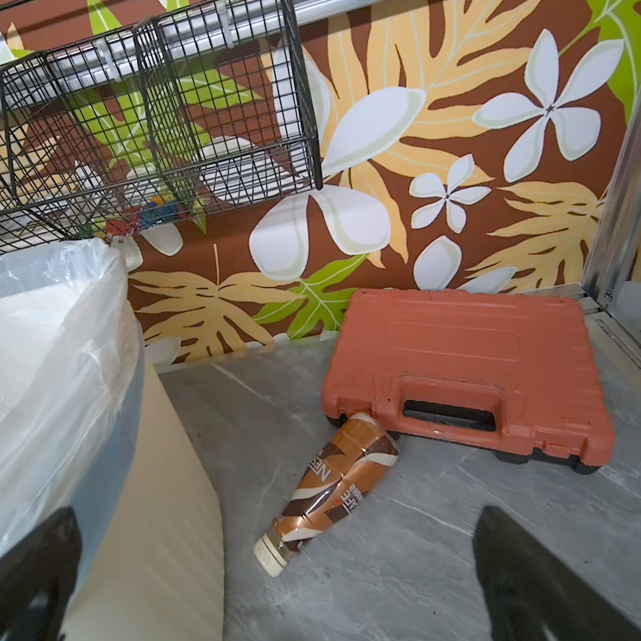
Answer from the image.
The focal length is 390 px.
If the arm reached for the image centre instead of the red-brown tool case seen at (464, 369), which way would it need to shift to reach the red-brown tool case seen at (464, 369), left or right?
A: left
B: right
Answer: B: right
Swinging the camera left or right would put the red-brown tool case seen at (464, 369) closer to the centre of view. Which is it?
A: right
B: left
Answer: A: right
